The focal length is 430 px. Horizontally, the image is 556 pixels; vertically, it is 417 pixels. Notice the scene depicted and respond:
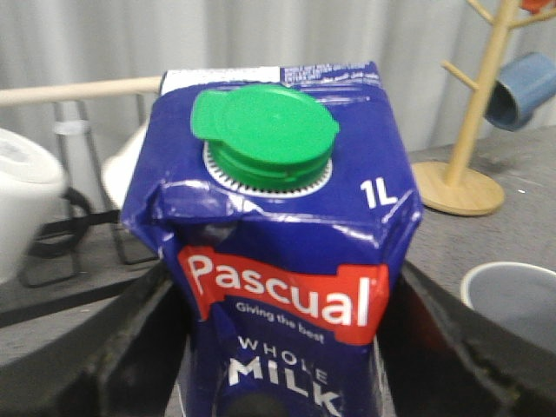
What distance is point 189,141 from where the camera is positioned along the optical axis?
9.9cm

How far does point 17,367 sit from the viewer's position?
0.211 ft

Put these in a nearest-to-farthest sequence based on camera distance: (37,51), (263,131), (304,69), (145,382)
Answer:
1. (145,382)
2. (263,131)
3. (304,69)
4. (37,51)

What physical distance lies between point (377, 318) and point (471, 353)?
0.083 ft

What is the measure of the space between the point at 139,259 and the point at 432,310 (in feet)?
1.23

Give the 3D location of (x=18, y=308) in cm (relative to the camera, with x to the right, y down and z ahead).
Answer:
(-21.6, 9.8, 35.9)

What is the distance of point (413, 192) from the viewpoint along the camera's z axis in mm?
90

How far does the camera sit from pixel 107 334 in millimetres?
78

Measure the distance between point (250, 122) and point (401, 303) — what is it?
0.05 m

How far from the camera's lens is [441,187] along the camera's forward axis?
56.2 centimetres

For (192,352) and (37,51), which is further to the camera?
(37,51)

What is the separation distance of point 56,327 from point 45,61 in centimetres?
27.9

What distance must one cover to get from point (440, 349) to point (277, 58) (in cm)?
52.0

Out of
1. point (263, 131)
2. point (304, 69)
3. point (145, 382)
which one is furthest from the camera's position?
point (304, 69)

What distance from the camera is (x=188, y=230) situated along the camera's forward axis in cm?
8.9

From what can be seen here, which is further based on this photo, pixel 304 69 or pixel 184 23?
pixel 184 23

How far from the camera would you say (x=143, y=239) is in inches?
3.56

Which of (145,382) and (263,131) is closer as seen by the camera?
(145,382)

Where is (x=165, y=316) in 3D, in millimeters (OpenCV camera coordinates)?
(-23, 25, 87)

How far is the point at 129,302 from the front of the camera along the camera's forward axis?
90 millimetres

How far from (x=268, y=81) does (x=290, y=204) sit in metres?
0.04

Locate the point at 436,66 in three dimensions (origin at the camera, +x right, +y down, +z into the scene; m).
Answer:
(0.245, -0.193, 0.670)

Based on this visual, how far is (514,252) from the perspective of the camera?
18.59 inches
